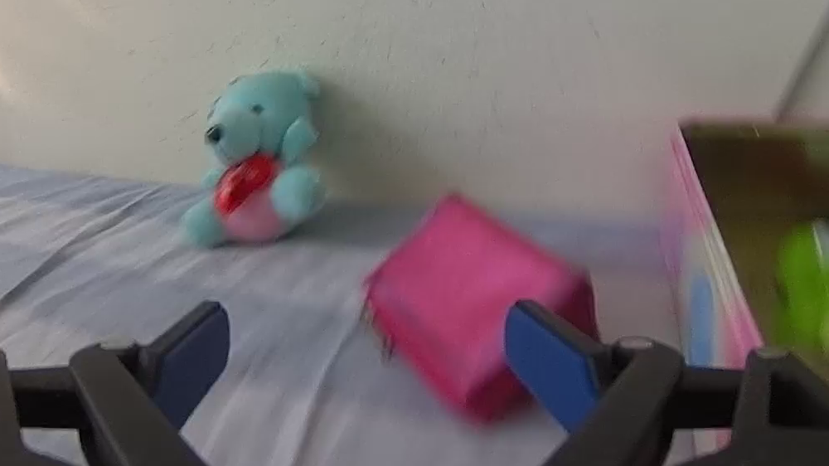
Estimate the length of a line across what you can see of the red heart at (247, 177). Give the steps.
Actual size ≈ 4.2 cm
Opposite edges: (214, 202), (273, 159)
Size in pixels = √((273 − 214)² + (202 − 159)²) = 73 px
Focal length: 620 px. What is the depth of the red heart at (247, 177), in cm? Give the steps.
Depth = focal length × actual size / size in pixels = 620 × 4.2 / 73 = 35.7 cm
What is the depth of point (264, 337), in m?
0.279
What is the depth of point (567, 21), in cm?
32.8
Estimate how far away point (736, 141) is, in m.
0.308
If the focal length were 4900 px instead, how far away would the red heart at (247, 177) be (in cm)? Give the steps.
Depth = focal length × actual size / size in pixels = 4900 × 4.2 / 73 = 281.9 cm
